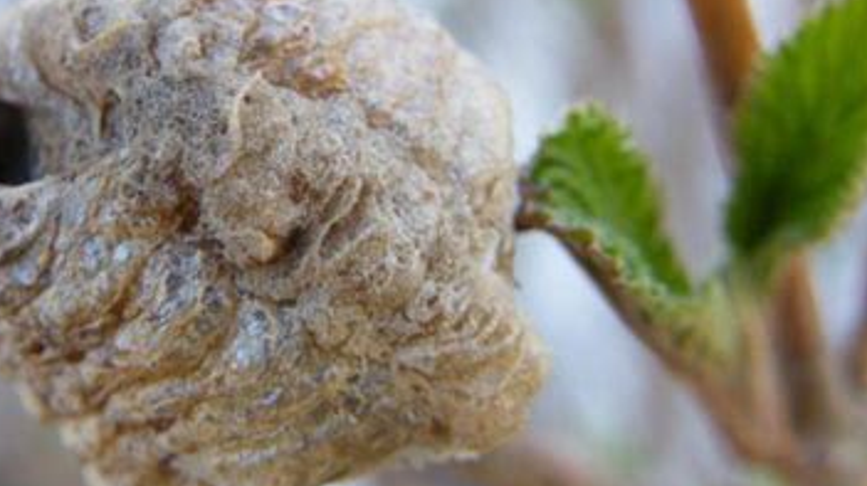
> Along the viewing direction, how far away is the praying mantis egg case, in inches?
2.8
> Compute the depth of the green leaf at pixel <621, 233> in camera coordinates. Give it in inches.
3.2
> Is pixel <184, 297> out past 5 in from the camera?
No.
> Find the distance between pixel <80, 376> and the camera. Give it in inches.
3.0
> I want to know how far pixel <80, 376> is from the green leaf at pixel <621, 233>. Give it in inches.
1.0
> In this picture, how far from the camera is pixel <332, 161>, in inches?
2.8
